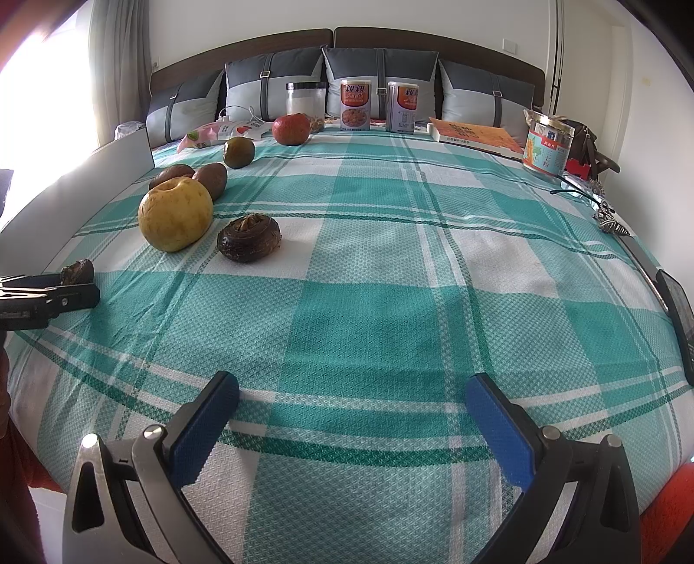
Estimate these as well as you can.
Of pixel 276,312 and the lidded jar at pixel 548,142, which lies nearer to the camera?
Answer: Closer: pixel 276,312
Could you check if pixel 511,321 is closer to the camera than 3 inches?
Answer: no
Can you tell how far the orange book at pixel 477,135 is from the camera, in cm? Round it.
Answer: It's about 44 centimetres away.
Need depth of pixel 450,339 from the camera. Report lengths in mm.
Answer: Around 123 millimetres.
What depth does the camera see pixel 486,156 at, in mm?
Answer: 402 millimetres from the camera.
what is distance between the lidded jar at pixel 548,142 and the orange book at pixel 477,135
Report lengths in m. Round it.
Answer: Around 0.17 metres, point to point.
